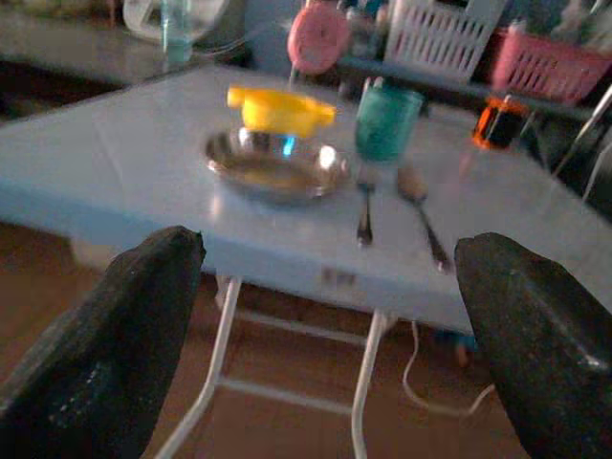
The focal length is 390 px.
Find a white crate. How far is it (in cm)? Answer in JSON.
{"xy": [436, 37], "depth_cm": 86.7}
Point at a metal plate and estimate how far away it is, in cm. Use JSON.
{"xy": [274, 167], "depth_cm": 42.7}
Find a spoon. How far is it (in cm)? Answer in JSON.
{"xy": [411, 185], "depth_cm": 46.4}
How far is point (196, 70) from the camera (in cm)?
79.6
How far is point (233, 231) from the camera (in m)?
0.31
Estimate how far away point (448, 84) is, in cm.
90.6
